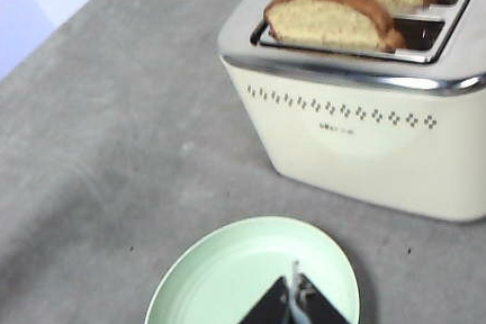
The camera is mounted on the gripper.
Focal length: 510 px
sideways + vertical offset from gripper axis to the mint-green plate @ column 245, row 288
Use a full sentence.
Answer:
It's 0.05 m left and 0.19 m down in the gripper's frame.
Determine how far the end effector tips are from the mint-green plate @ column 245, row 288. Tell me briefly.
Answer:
0.36 m, roughly.
